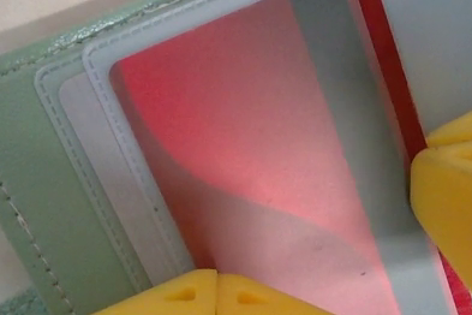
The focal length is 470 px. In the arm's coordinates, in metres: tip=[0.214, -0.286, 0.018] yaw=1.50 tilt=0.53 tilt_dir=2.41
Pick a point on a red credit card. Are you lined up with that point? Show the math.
Red credit card: pixel (257, 156)
Spot straight below the gripper: (209, 288)
Offset right in the image ≈ 0.008 m
Offset up in the image ≈ 0.028 m
Image right, in the arm's axes = (cos(yaw), sin(yaw)) = (cos(1.50), sin(1.50)) = (0.071, 0.997)
Image up, in the arm's axes = (-sin(yaw), cos(yaw)) = (-0.997, 0.071)
Move = offset right · image right + offset up · image up = 0.008 · (0.071, 0.997) + 0.028 · (-0.997, 0.071) = (-0.027, 0.010) m
Goal = tip + move = (0.214, -0.286) + (-0.027, 0.010) = (0.187, -0.276) m
Length of the move = √((-0.027)² + 0.010²) = 0.029 m
Lined up (within 0.02 m)? 0.029 ≥ 0.02, so no
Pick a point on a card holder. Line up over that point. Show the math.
Card holder: pixel (17, 156)
Spot straight below the gripper: (209, 288)
Offset right in the image ≈ -0.036 m
Offset up in the image ≈ 0.029 m
Image right, in the arm's axes = (cos(yaw), sin(yaw)) = (cos(1.50), sin(1.50)) = (0.071, 0.997)
Image up, in the arm's axes = (-sin(yaw), cos(yaw)) = (-0.997, 0.071)
Move = offset right · image right + offset up · image up = -0.036 · (0.071, 0.997) + 0.029 · (-0.997, 0.071) = (-0.031, -0.034) m
Goal = tip + move = (0.214, -0.286) + (-0.031, -0.034) = (0.183, -0.320) m
Length of the move = √((-0.031)² + (-0.034)²) = 0.046 m
Lined up to begin with (within 0.02 m)? 0.046 ≥ 0.02, so no
